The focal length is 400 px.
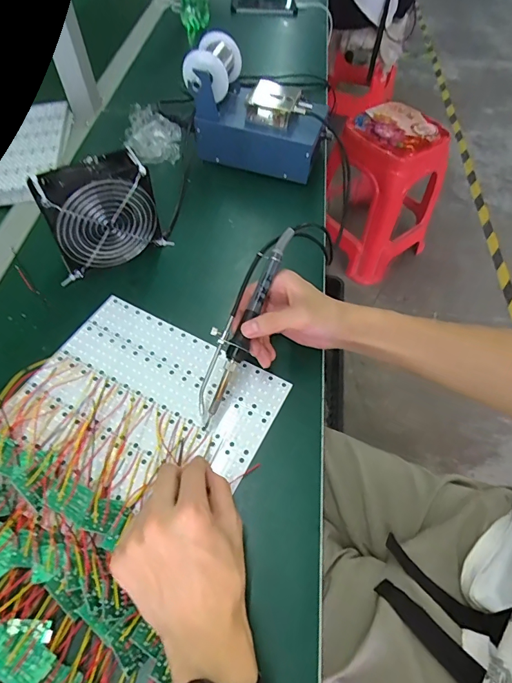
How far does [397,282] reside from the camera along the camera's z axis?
4.812ft

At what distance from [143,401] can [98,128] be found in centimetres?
52.5

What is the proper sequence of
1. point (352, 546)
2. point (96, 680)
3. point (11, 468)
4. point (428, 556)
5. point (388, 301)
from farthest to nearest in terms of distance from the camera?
point (388, 301), point (352, 546), point (428, 556), point (11, 468), point (96, 680)

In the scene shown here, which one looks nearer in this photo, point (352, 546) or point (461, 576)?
point (461, 576)

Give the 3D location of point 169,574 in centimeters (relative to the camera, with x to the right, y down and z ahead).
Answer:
(-5.8, 15.5, 26.7)

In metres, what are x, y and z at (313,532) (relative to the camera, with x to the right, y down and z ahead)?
(0.051, 0.170, 0.357)

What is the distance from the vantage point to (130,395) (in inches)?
16.32

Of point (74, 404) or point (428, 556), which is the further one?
point (428, 556)

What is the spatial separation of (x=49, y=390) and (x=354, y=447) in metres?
0.41

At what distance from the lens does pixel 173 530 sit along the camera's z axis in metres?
0.27

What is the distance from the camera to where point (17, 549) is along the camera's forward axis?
0.32 metres

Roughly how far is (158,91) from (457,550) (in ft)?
2.96

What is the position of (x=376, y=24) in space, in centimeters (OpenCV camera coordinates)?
(47.3, -124.6, 158.0)

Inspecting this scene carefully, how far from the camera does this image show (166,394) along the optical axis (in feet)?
1.37

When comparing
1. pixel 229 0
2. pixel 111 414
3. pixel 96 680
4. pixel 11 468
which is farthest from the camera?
pixel 229 0

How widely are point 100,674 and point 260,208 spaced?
0.54 m

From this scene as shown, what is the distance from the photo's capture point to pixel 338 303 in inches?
16.65

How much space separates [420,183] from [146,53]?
3.139ft

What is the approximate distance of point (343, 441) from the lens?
1.948 ft

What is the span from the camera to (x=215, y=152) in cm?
61.6

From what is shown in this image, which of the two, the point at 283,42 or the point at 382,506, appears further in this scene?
the point at 283,42

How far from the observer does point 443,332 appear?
40.2cm

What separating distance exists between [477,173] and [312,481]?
2184mm
